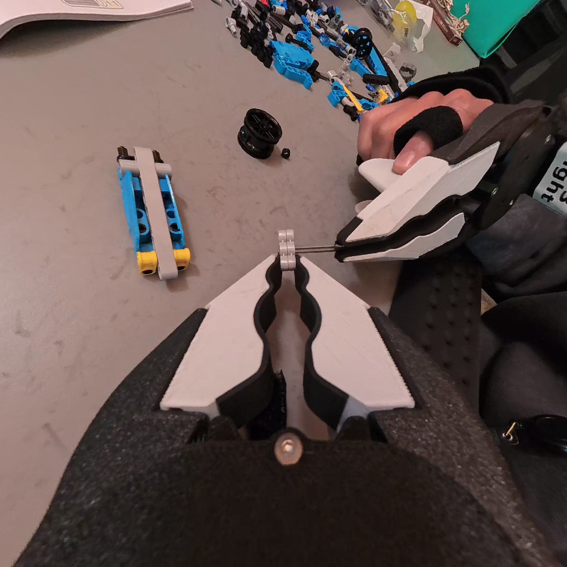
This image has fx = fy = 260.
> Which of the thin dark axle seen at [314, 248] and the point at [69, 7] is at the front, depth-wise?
The thin dark axle seen at [314, 248].
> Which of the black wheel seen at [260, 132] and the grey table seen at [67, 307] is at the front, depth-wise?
The grey table.
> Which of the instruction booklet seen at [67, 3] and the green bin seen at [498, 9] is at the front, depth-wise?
The instruction booklet.
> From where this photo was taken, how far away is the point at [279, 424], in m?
0.144 m.
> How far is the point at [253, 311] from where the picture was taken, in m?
0.093 m.
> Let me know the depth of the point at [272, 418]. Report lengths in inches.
5.7 in.
